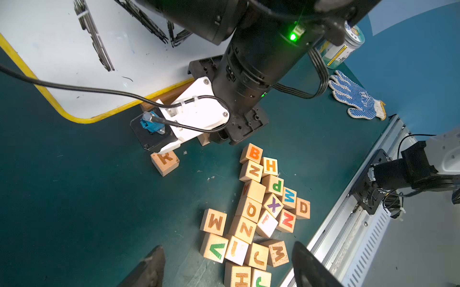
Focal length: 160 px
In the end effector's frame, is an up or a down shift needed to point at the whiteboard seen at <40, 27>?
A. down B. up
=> B.
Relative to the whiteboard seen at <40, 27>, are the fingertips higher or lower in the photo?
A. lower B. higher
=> A.
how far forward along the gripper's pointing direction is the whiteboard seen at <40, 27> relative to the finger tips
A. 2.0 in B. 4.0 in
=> B.
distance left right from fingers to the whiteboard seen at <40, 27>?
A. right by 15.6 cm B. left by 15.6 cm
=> B.
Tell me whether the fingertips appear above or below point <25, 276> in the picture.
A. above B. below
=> A.
